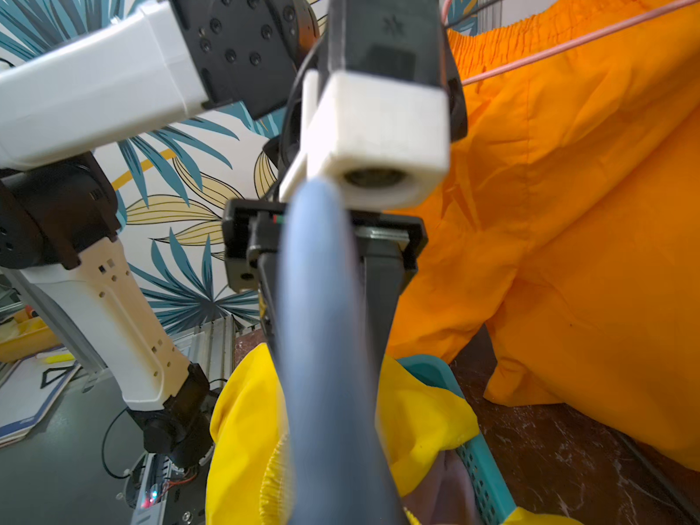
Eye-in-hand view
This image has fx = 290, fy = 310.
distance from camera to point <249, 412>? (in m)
Close to 0.249 m.

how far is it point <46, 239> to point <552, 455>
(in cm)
They're about 56.4 cm apart.

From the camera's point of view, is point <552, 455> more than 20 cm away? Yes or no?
yes

